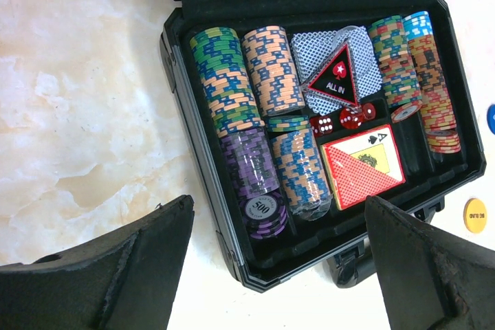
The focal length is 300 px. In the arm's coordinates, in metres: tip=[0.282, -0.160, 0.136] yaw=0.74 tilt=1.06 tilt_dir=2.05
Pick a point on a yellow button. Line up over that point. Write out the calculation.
Yellow button: pixel (474, 210)
Where the gripper would land: (234, 204)
Error right in the picture ≈ 0.361 m
Error up in the picture ≈ -0.008 m
Picture right, in the arm's axes = (cos(yaw), sin(yaw)) = (cos(0.74), sin(0.74)) = (0.738, 0.674)
Picture up, in the arm's axes = (-sin(yaw), cos(yaw)) = (-0.674, 0.738)
Move = error right · picture right + error up · picture up = 0.361 · (0.738, 0.674) + (-0.008) · (-0.674, 0.738) = (0.272, 0.237) m
Goal = tip + move = (0.282, -0.160) + (0.272, 0.237) = (0.554, 0.077) m
Distance to move = √(0.272² + 0.237²) = 0.361 m
Lined up to begin with (within 0.02 m)? 0.361 ≥ 0.02, so no
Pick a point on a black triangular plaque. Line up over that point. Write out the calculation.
Black triangular plaque: pixel (333, 82)
Where the gripper would land: (234, 204)
Error right in the picture ≈ 0.093 m
Error up in the picture ≈ 0.113 m
Picture right, in the arm's axes = (cos(yaw), sin(yaw)) = (cos(0.74), sin(0.74)) = (0.738, 0.674)
Picture up, in the arm's axes = (-sin(yaw), cos(yaw)) = (-0.674, 0.738)
Move = error right · picture right + error up · picture up = 0.093 · (0.738, 0.674) + 0.113 · (-0.674, 0.738) = (-0.008, 0.146) m
Goal = tip + move = (0.282, -0.160) + (-0.008, 0.146) = (0.274, -0.014) m
Distance to move = √((-0.008)² + 0.146²) = 0.146 m
Lined up to begin with (within 0.02 m)? 0.146 ≥ 0.02, so no
